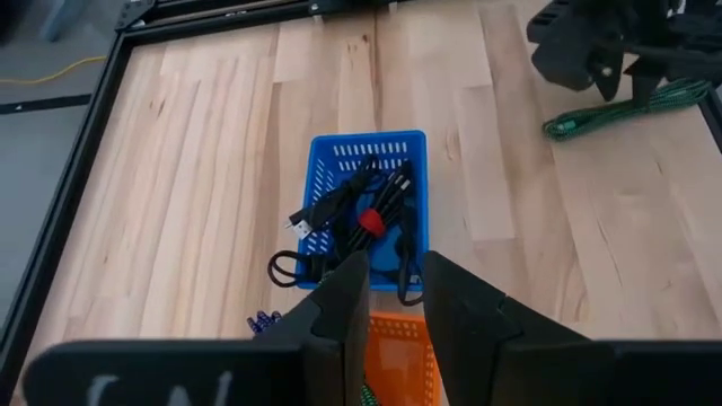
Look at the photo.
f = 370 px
- I'd like to know which is nearer the camera: the spot at pixel (467, 331) or the spot at pixel (674, 217).
- the spot at pixel (467, 331)
- In this picture, how far from the camera is the spot at pixel (69, 337)?
- 15.4 inches
- depth from camera for the spot at pixel (704, 241)
- 12.6 inches
- what is distance of the spot at pixel (580, 217) to the camera
- 13.7 inches
- Give me the range from the camera to the spot at pixel (465, 289).
- 3.1 inches
- So how far away from us is the spot at pixel (547, 65) in this picture?
- 12.2 inches
- How long would a straight line from the spot at pixel (69, 337) to the spot at pixel (674, 217) be?
- 24.5 inches
